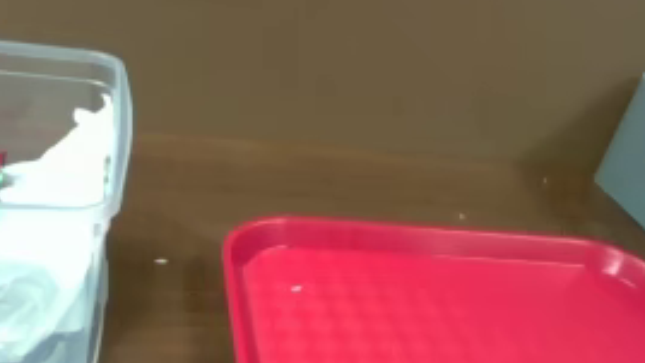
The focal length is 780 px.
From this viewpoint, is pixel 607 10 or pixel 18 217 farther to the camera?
pixel 607 10

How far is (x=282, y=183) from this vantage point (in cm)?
57.4

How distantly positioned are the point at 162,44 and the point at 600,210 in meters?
0.370

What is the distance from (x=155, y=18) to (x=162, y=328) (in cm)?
26.5

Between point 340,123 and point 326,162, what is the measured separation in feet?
0.127

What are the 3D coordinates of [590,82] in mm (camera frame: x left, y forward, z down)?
(-228, 671, -83)

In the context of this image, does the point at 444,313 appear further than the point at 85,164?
Yes

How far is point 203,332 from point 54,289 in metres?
0.103

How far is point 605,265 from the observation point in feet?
1.764

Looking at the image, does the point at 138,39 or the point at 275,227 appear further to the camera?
the point at 138,39

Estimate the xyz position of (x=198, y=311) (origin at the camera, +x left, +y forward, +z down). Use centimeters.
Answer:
(6.7, 41.7, 7.0)

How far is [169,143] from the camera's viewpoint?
1.962 feet

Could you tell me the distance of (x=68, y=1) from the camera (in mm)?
556

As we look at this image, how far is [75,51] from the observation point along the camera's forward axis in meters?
0.431

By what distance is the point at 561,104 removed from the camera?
0.676m

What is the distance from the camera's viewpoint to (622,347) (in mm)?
457

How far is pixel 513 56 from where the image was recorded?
644mm

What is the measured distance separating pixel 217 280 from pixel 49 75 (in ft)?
0.480

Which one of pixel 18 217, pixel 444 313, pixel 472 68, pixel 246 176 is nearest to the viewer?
pixel 18 217

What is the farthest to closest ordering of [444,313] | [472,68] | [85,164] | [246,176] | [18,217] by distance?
[472,68] → [246,176] → [444,313] → [85,164] → [18,217]

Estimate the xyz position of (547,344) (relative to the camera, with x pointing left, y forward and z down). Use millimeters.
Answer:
(-129, 445, 94)

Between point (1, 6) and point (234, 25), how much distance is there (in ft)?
0.537

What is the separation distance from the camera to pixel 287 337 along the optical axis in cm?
40.7
